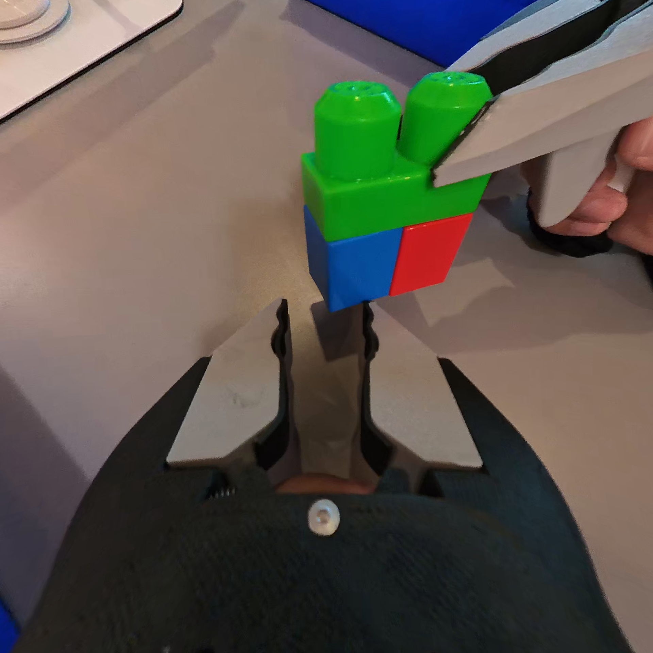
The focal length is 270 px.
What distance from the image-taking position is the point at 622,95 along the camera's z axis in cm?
7.4

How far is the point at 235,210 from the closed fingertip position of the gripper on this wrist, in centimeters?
9.0

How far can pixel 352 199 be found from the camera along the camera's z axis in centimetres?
8.8

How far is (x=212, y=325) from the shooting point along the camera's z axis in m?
0.156

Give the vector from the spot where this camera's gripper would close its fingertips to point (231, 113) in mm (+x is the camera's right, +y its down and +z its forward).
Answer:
(-70, -144, 52)

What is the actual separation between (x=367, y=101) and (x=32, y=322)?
0.643 feet

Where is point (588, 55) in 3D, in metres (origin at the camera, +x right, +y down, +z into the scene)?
(0.074, -0.077, 0.078)

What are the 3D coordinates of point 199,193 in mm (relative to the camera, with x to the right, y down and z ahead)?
(-84, -89, 182)

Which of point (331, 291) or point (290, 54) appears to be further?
point (290, 54)

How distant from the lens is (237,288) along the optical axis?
164mm

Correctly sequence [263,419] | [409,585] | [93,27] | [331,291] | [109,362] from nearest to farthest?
[409,585]
[263,419]
[331,291]
[109,362]
[93,27]

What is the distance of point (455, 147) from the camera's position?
84 millimetres

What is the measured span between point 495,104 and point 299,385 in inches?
5.34

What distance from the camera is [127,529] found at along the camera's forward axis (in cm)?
5.1

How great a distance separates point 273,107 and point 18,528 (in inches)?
11.36

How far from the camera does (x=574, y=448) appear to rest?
150mm

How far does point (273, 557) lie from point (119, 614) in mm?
22

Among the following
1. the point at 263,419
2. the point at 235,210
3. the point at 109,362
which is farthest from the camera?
the point at 235,210

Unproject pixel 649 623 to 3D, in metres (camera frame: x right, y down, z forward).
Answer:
(0.151, 0.138, 0.128)

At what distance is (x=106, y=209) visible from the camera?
6.81 inches

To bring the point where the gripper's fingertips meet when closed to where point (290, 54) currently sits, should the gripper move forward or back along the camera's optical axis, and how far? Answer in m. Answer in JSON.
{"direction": "forward", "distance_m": 0.076}

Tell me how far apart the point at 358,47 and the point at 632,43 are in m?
0.238

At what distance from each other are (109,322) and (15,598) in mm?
122

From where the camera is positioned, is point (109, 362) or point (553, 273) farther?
point (553, 273)

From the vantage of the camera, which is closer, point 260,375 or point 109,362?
point 260,375

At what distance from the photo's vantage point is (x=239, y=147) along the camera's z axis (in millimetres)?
196

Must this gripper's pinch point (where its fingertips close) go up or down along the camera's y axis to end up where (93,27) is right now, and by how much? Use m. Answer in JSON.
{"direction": "up", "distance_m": 0.221}
